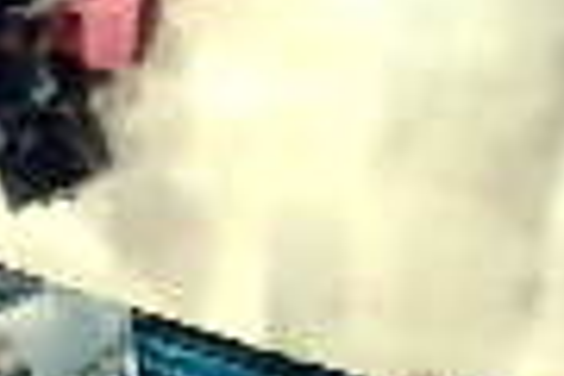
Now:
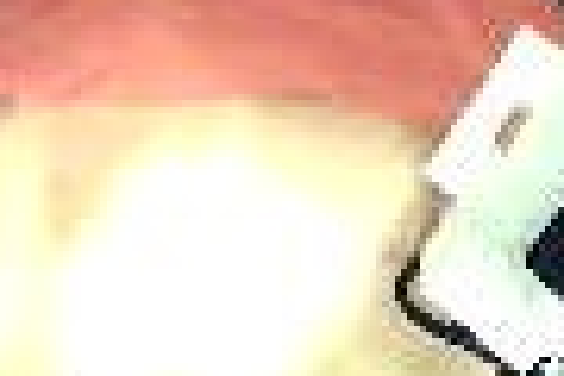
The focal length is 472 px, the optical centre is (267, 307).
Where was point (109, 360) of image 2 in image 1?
[187, 245]
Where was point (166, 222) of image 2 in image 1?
[207, 113]
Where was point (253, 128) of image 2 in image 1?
[260, 14]
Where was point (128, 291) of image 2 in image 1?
[190, 181]
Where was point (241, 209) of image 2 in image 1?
[267, 84]
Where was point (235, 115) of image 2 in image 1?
[242, 8]
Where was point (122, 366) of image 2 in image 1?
[199, 248]
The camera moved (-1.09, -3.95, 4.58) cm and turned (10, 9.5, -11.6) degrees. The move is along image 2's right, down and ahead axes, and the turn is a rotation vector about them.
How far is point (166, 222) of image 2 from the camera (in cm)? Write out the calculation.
Match in image 1: (207, 113)
Lens distortion: too large to triangulate
Depth ≈ 27.7 cm
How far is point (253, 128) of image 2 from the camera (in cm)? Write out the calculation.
Match in image 1: (260, 14)
Lens distortion: too large to triangulate
Depth ≈ 24.8 cm
